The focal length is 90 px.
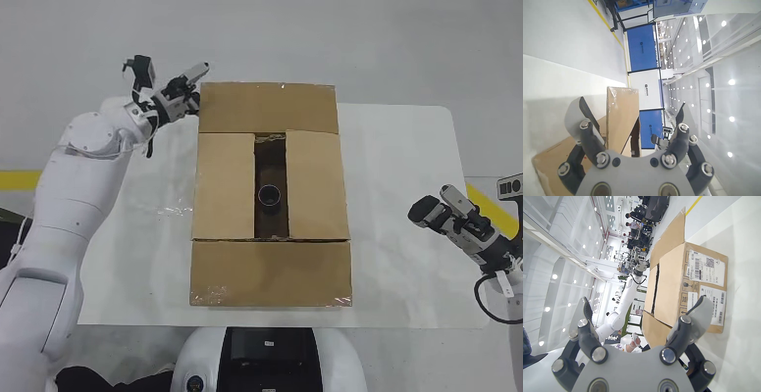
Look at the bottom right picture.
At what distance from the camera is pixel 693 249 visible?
0.25 m

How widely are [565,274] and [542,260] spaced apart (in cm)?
130.5

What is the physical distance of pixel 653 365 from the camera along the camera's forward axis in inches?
2.13

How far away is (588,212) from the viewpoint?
4672mm

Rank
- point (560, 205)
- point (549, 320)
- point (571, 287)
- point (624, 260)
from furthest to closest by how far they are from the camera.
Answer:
point (624, 260) > point (571, 287) > point (549, 320) > point (560, 205)

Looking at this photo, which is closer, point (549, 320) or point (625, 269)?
point (549, 320)

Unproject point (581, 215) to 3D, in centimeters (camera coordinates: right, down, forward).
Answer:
(-305.8, -395.6, 409.1)

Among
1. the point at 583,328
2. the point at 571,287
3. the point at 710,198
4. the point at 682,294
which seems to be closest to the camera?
the point at 583,328

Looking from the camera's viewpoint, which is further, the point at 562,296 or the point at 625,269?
the point at 625,269

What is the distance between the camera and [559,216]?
3287 mm

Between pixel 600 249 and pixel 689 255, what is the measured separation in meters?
7.95

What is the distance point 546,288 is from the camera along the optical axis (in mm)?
3724

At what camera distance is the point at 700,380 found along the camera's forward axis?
5.8 centimetres

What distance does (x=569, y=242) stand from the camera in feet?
13.46

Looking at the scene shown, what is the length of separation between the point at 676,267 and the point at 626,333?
1235mm

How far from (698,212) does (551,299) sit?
6140mm

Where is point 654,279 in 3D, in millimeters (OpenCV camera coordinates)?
(54, -68, 434)

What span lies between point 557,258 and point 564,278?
1.09 m

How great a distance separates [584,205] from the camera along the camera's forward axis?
4051 mm

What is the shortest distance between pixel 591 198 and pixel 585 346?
730.4cm

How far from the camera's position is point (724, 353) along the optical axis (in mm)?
244

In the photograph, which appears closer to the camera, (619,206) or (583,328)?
(583,328)

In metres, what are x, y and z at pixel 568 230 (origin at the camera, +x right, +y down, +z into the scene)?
(-3.522, -3.046, 3.920)
